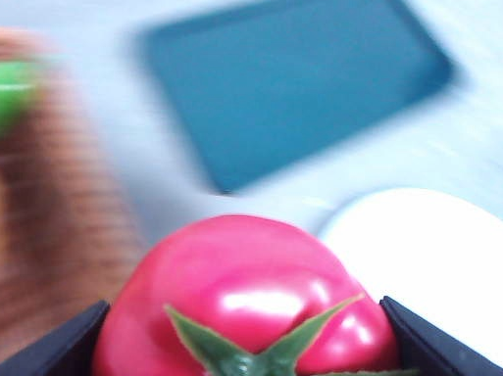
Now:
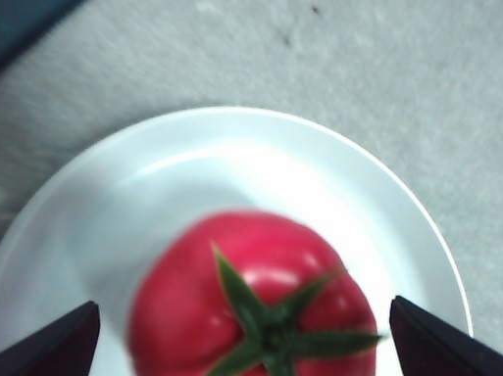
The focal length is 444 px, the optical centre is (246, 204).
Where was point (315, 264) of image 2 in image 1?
moved
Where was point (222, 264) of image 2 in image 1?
moved
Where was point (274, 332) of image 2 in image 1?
moved
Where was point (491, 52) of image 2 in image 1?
out of view
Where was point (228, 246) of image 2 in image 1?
moved
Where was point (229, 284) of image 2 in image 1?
moved
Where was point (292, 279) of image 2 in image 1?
moved
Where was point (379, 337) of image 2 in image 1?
moved
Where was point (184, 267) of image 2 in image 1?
moved
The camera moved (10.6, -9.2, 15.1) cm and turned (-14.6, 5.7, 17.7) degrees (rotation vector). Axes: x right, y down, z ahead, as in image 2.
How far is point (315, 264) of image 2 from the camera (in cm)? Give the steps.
In image 1: it moved, so can't triangulate
Estimated depth ≈ 13.3 cm
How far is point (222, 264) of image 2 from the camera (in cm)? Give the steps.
In image 1: it moved, so can't triangulate
Estimated depth ≈ 12.1 cm
